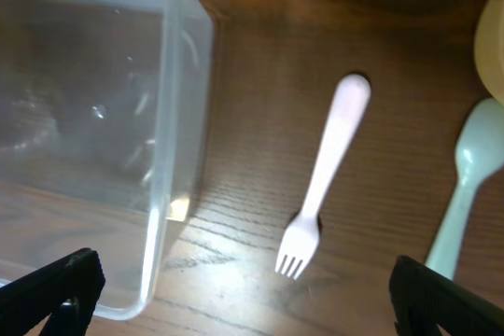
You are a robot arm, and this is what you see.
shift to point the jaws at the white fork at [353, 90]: 0.07 m to the right / 0.03 m up.
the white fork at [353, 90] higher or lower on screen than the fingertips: Higher.
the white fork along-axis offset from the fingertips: 0.13 m.
